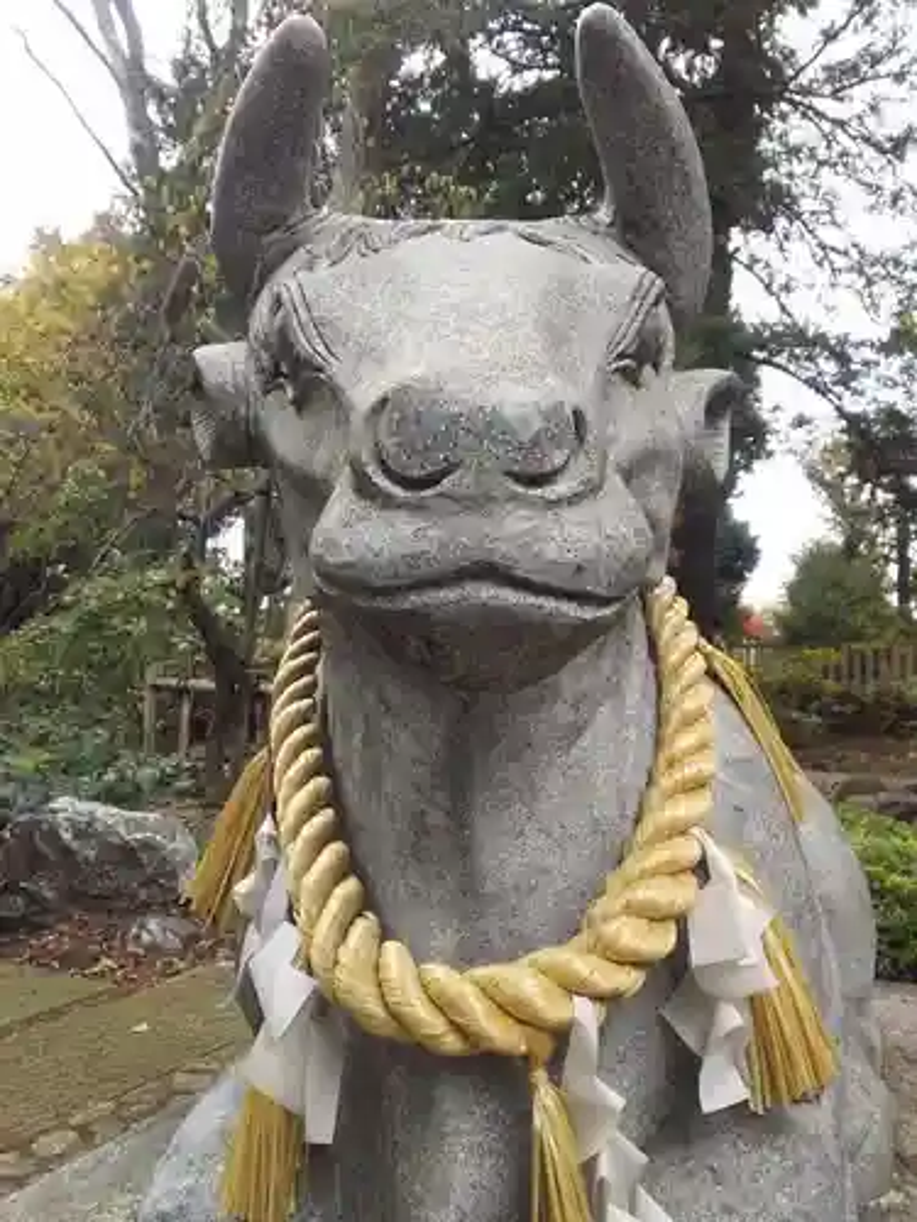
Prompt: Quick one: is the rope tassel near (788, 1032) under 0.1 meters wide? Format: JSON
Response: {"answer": true}

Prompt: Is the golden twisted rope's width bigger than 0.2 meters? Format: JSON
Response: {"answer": true}

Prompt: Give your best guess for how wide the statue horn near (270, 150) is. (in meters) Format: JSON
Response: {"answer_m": 0.09}

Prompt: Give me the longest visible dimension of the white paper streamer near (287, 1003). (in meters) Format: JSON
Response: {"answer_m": 0.32}

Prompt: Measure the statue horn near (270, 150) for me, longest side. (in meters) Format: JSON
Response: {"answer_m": 0.29}

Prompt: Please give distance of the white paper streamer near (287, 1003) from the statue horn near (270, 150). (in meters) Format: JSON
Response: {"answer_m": 0.85}

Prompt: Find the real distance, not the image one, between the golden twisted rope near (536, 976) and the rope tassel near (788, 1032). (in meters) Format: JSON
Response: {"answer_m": 0.30}

